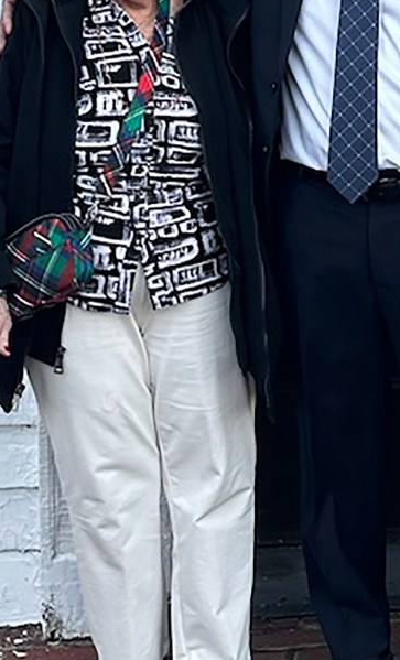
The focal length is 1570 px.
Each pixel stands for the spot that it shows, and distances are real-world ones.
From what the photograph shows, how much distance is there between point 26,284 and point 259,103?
0.57 metres

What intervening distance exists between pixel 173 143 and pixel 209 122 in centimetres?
8

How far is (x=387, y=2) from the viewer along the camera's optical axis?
2.88m

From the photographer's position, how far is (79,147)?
2892 mm

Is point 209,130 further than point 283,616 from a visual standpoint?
No

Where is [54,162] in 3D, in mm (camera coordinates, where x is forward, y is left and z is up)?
(2886, 269, 309)

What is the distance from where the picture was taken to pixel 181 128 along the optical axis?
2873 mm

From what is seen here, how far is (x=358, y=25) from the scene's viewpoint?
2.87 metres

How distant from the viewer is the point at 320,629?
3690 mm

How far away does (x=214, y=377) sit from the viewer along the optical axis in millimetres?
2993

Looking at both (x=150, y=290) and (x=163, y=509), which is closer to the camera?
(x=150, y=290)

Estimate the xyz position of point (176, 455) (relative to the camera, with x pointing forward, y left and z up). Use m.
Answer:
(3.05, 0.04, -0.24)

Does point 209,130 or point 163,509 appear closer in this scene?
point 209,130

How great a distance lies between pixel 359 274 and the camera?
117 inches

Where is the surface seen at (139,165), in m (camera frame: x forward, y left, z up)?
(2.87, 0.11, 0.30)

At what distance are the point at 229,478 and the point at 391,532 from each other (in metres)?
1.00

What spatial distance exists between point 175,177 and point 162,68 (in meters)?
0.20

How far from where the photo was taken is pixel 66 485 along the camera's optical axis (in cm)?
308

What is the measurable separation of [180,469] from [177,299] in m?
0.35

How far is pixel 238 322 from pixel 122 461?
354mm

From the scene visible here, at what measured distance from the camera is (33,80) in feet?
9.47
